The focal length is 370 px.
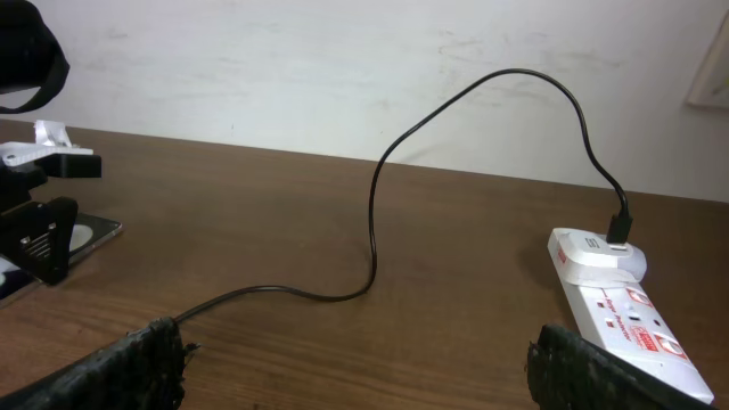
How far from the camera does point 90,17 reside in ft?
1.966

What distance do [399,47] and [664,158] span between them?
0.428m

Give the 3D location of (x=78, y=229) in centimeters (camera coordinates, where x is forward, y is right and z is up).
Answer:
(41.0, -31.7, -2.9)

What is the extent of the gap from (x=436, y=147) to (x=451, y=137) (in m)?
0.028

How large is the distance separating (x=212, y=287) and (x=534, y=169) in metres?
0.500

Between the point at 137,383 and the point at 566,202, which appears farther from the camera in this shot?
the point at 566,202

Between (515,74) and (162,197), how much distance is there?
51.8cm

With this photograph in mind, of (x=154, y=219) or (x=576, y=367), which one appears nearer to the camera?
(x=576, y=367)

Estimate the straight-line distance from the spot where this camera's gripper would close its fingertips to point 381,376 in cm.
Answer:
20.4

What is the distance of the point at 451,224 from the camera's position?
1.530 ft

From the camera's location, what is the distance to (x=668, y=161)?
1.790ft

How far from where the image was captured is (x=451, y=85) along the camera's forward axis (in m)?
0.551

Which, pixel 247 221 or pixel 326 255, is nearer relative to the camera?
pixel 326 255

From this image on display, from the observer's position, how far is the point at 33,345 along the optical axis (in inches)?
11.14

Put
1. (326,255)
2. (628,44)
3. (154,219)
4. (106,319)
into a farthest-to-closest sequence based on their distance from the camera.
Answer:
(628,44) → (154,219) → (326,255) → (106,319)

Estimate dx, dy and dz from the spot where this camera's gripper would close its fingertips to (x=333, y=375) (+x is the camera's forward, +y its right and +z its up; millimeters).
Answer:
(179, -21, -92)

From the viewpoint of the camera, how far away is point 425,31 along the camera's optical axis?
1.715ft

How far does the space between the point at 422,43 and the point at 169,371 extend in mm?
536

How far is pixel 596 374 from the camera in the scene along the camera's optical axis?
2.79 inches

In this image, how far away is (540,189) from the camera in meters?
0.564

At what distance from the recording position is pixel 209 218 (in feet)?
1.484

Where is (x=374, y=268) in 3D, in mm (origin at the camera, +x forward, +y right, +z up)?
(381, 13, -66)

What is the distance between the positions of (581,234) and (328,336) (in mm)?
253

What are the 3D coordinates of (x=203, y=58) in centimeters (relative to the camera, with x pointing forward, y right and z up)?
(59.9, -25.7, 23.7)

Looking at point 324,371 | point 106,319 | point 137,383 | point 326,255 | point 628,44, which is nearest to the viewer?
point 137,383

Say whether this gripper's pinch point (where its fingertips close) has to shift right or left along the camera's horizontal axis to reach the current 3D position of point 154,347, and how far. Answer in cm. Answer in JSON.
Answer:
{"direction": "left", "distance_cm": 4.6}

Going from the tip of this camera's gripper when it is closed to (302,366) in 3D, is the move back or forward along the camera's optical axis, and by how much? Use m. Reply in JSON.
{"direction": "forward", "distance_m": 0.184}
